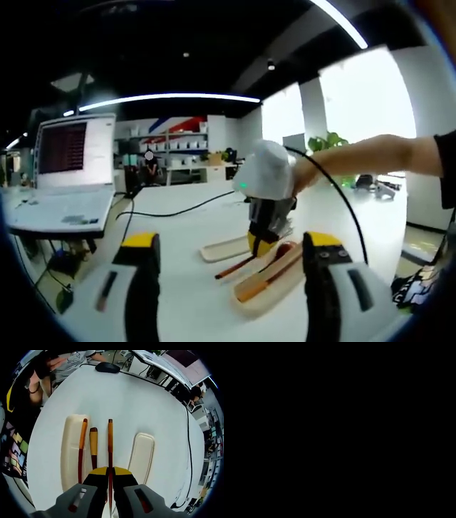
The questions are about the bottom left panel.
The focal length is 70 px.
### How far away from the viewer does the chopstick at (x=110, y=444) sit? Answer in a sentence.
The chopstick at (x=110, y=444) sits about 137 mm away.

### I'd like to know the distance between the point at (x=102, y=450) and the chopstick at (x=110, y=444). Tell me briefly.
Looks like 20 mm.

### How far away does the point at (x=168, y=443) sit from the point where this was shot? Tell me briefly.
Maybe 166 mm.

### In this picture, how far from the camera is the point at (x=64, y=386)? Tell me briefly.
Somewhere near 179 mm.

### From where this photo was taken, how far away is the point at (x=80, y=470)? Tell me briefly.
121 mm.

